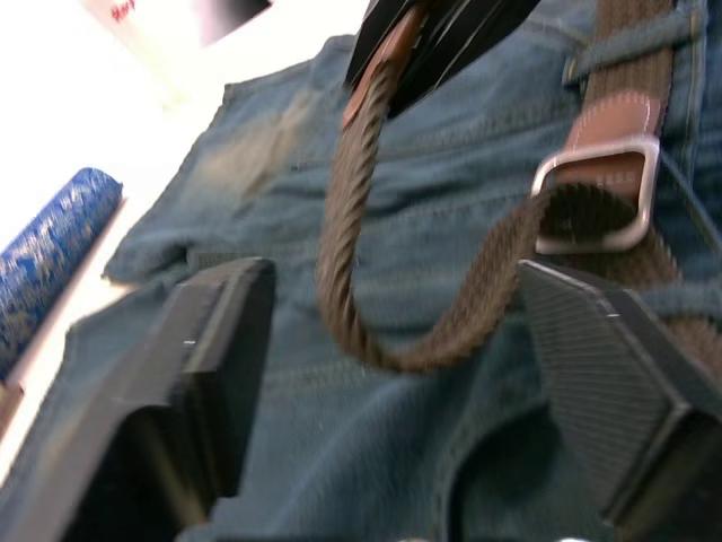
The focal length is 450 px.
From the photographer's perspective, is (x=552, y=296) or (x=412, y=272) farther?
(x=412, y=272)

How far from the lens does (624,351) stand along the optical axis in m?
0.060

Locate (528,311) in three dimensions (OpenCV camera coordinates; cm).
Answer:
(3.6, 0.9, 9.3)

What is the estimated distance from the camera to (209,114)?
1.908ft

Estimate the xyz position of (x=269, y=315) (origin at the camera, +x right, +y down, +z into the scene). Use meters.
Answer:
(-0.017, 0.009, 0.083)

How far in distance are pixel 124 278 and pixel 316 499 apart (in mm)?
326

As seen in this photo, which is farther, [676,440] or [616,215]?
[616,215]

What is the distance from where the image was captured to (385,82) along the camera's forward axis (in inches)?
4.43

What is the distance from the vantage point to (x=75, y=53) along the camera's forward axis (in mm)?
614

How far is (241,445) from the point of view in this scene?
64 millimetres

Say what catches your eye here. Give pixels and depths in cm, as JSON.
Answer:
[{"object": "buckle", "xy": [648, 192], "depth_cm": 14.9}]

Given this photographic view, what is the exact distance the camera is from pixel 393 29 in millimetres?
116

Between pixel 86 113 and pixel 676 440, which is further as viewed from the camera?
pixel 86 113

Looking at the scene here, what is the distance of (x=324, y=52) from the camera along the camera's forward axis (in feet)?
1.479

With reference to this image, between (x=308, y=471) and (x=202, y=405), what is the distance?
0.480 feet

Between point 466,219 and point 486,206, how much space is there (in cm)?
1.2

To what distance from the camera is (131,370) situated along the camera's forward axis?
5.5 centimetres

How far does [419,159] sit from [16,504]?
1.190 ft
